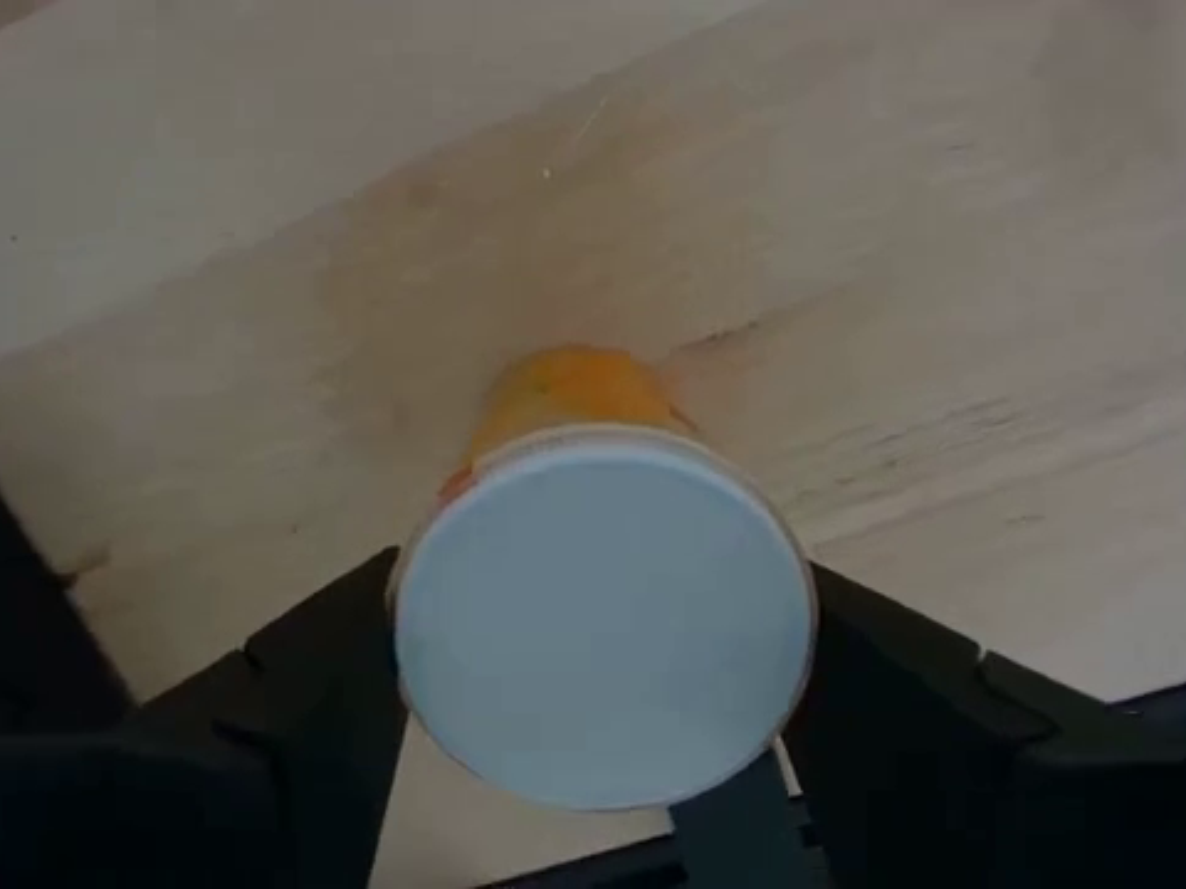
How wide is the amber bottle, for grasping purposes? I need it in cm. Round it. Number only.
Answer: 4
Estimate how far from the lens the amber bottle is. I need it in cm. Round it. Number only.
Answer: 7
